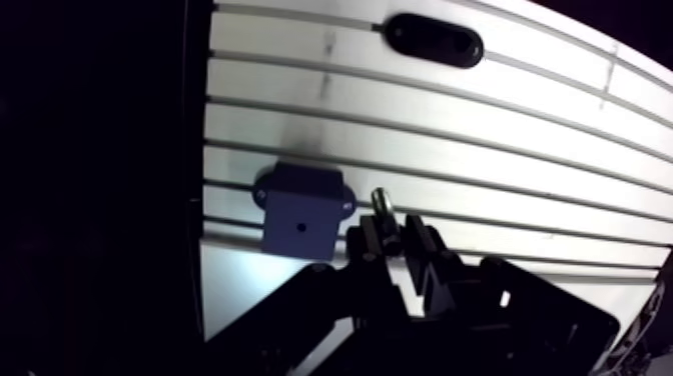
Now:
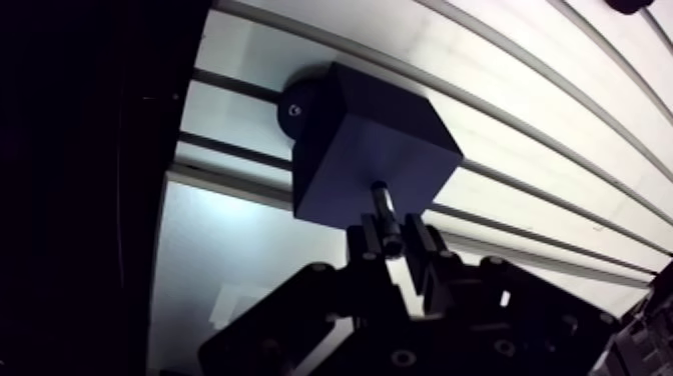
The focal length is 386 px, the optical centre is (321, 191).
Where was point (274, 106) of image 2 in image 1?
[251, 193]
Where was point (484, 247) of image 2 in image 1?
hidden
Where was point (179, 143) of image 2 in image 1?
[205, 223]
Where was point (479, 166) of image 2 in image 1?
[403, 208]
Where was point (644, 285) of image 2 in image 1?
[647, 281]
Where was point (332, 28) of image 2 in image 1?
[271, 143]
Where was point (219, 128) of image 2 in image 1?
[225, 211]
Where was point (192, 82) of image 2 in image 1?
[205, 187]
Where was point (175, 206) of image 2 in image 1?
[208, 262]
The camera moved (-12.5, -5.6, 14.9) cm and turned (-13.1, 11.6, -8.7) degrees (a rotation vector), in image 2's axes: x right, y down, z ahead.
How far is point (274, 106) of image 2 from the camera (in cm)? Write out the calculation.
Match in image 1: (251, 193)
Lens distortion: small
Without the rotation = (251, 193) rotated by (13.1, -11.6, 8.7) degrees = (170, 83)
Parallax in x = 170 − 274 = -104 px
Pixels from centre = 170 − 321 = -151 px
Depth = (focal length × move right − pixels from centre × move ahead) / parallax = (386 × (-12.5) − (-151) × 14.9) / (-104) = (-4825 − (-2249.9)) / (-104) = -2575.1 / (-104) = 24.8 cm
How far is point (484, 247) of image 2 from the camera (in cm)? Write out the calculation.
Match in image 1: hidden, so can't triangulate
Depth ≈ 36.6 cm
